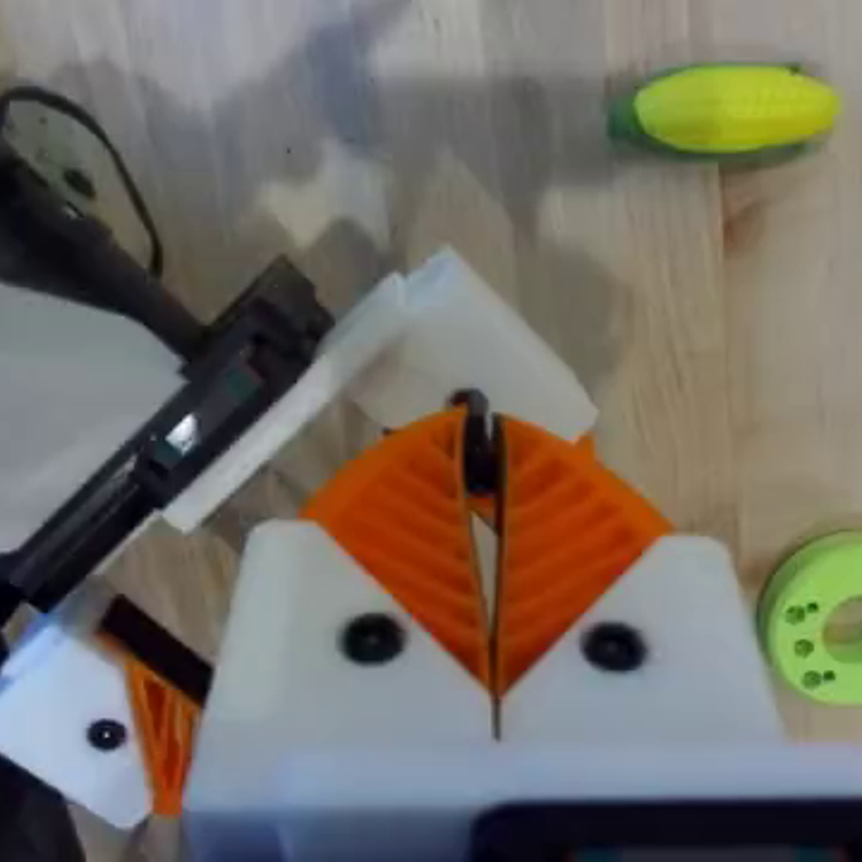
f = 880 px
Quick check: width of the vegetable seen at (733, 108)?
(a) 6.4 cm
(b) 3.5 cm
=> (b) 3.5 cm
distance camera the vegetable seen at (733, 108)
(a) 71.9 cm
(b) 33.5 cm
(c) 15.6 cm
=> (b) 33.5 cm
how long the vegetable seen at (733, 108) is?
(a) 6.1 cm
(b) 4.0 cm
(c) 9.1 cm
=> (c) 9.1 cm
